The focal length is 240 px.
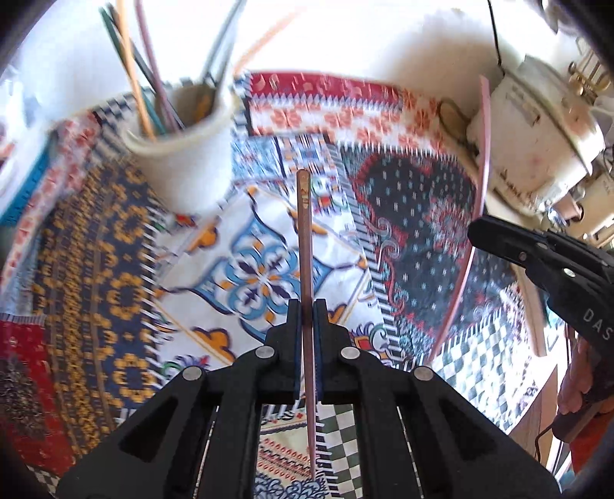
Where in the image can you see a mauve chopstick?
(304, 245)

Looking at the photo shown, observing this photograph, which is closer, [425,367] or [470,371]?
[425,367]

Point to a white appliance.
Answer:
(537,130)

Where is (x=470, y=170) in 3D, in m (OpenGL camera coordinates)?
(0.297, 0.140, -0.338)

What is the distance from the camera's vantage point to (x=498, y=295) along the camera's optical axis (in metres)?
0.24

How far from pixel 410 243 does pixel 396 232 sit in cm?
1.9

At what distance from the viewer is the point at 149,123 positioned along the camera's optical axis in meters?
0.14

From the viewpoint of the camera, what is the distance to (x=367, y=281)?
20.9 centimetres

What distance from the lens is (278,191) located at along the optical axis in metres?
0.23

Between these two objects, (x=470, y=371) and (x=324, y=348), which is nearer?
(x=324, y=348)

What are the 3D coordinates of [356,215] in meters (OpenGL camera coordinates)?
(0.050, 0.032, -0.236)

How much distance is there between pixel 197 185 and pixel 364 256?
0.16 meters

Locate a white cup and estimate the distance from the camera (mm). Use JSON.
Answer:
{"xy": [184, 154], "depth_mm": 132}

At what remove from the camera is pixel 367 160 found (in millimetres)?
278

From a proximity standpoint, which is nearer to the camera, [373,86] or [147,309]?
[147,309]

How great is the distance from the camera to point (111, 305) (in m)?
0.15

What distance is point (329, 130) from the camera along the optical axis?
0.938ft

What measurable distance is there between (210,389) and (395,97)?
17.22 inches

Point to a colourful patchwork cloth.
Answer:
(96, 250)

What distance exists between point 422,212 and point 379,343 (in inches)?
6.45

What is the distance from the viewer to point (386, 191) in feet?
0.85
